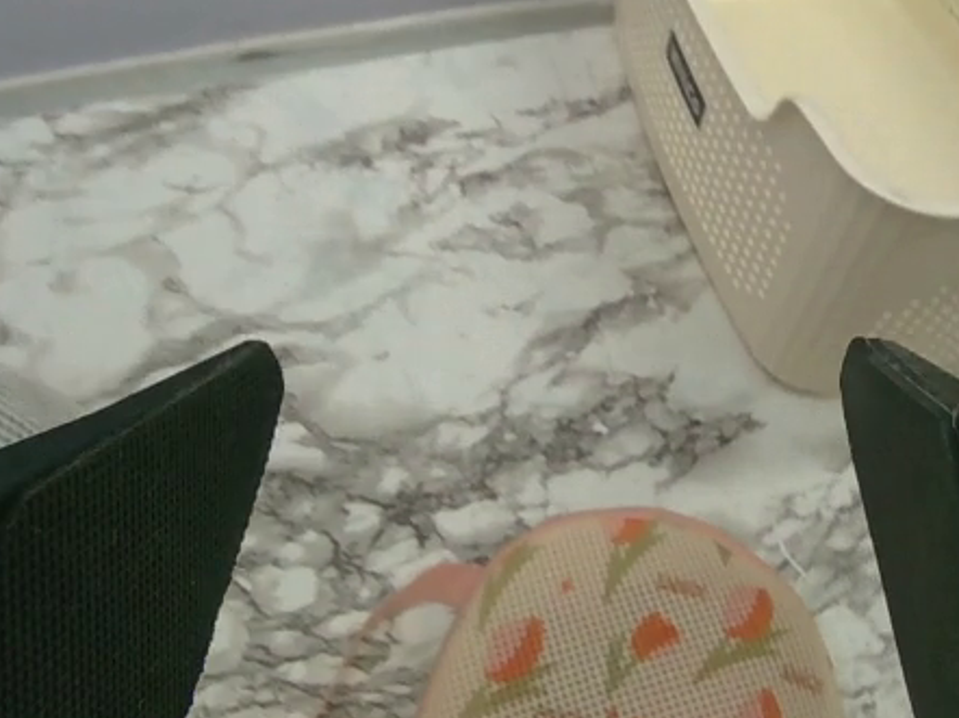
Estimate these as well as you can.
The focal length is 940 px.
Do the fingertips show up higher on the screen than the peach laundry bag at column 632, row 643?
Yes.
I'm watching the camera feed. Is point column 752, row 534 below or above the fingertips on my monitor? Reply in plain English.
Point column 752, row 534 appears below the fingertips in the picture.
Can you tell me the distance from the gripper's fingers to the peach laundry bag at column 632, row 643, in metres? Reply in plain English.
About 0.294 meters straight-line.
